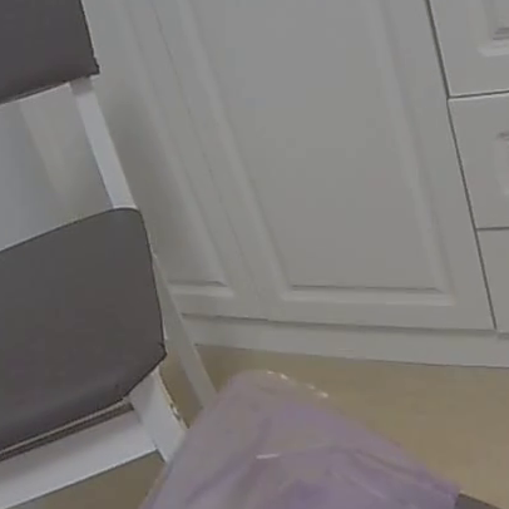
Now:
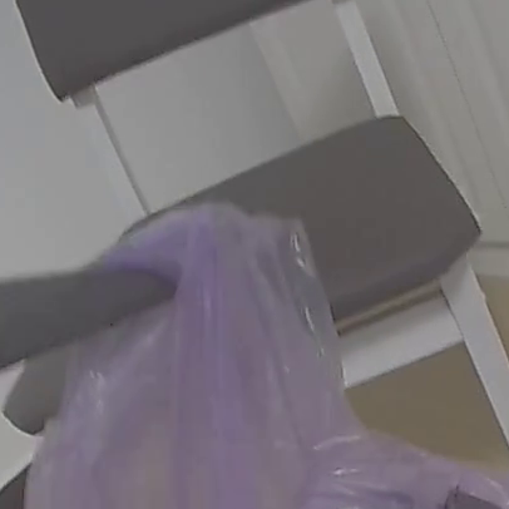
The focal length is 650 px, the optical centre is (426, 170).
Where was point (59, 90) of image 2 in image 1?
out of view
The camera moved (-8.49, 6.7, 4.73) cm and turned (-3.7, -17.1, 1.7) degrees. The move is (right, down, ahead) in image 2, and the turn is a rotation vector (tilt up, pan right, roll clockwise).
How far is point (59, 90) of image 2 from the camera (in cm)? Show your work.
In image 1: out of view, so can't triangulate
Depth ≈ 69.3 cm
